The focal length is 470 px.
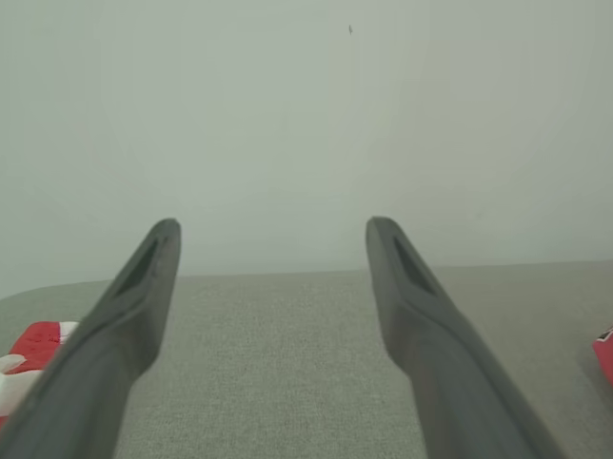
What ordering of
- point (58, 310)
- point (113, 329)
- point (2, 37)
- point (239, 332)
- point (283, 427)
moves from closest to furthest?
1. point (113, 329)
2. point (283, 427)
3. point (239, 332)
4. point (58, 310)
5. point (2, 37)

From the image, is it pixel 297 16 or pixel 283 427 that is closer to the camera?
pixel 283 427

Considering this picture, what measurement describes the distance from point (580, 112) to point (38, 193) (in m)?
0.734

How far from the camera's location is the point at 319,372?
33.8 cm

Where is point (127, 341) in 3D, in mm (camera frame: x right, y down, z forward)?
(-32, 20, 80)

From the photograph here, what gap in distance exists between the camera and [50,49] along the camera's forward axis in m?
0.536

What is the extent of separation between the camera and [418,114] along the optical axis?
604mm

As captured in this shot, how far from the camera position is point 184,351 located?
36.5 cm

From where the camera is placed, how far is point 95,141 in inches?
22.79

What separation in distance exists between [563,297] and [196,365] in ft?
1.099

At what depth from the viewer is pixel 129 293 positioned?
0.275ft

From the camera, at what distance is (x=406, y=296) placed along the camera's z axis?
0.085 m

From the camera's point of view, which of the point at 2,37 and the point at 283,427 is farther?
the point at 2,37

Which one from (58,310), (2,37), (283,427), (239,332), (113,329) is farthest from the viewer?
(2,37)

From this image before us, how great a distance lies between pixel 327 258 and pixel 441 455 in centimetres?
59.7

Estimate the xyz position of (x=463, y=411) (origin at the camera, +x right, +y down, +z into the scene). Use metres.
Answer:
(0.022, 0.026, 0.067)

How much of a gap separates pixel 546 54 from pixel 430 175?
0.205 metres

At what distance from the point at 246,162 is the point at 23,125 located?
296mm

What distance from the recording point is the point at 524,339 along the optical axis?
0.375 m

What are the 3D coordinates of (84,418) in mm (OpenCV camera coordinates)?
(-32, 27, 64)

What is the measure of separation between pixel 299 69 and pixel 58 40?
0.301 meters

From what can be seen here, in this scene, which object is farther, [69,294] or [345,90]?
[345,90]

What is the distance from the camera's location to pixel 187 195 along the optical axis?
0.615 m
